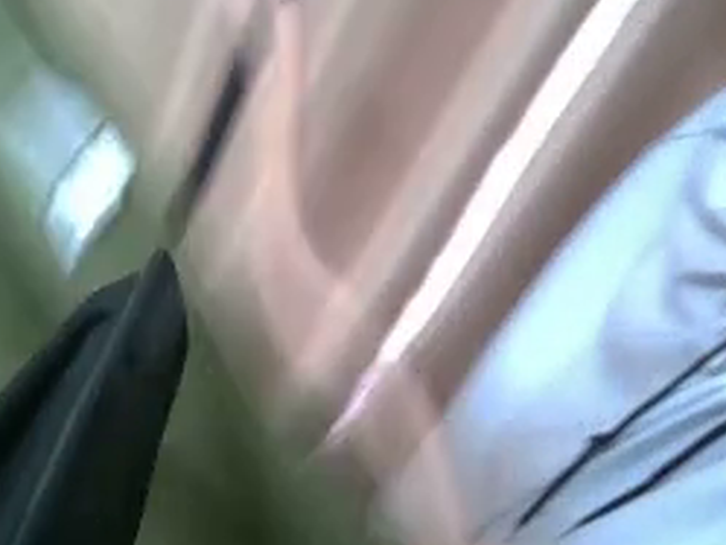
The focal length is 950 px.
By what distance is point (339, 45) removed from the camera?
88.4cm

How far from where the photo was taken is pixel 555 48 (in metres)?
0.718

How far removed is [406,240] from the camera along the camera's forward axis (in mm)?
879

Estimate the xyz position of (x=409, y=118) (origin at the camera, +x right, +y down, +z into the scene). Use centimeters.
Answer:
(4.3, -13.1, 81.7)

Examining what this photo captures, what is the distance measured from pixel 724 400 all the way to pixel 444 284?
46.4cm

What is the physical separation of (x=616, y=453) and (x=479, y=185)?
37.6 cm

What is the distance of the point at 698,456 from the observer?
1.402 feet

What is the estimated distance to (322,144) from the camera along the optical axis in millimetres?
937

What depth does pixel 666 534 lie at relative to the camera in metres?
0.417

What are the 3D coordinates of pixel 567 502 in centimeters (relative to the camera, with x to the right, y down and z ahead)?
(11.2, 12.6, 49.9)

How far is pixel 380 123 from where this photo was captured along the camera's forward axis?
2.799 feet

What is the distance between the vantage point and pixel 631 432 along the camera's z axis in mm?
480

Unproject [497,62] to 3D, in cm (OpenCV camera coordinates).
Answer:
(10.6, -16.2, 73.6)

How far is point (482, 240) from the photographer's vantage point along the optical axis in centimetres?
83.1
